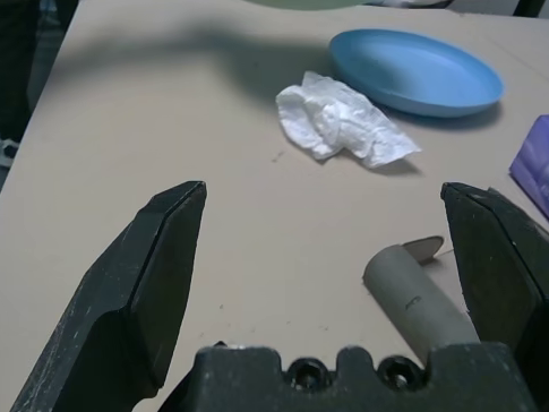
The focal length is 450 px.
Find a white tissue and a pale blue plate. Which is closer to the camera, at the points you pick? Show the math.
White tissue: at (325, 118), depth ≈ 35.0 cm
Pale blue plate: at (409, 73), depth ≈ 51.0 cm
Comparison: 35.0 < 51.0
Answer: white tissue
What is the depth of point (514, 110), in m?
0.487
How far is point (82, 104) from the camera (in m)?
0.364
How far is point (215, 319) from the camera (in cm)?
22.6
